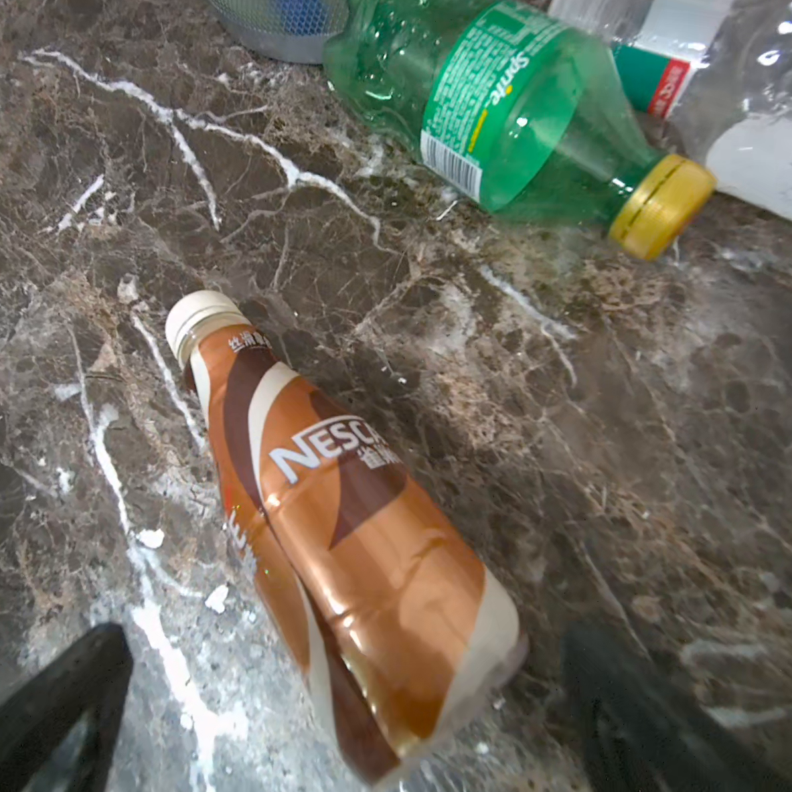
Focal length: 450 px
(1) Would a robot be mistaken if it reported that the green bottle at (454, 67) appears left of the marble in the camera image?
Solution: No.
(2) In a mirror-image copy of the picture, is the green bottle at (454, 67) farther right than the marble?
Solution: Yes.
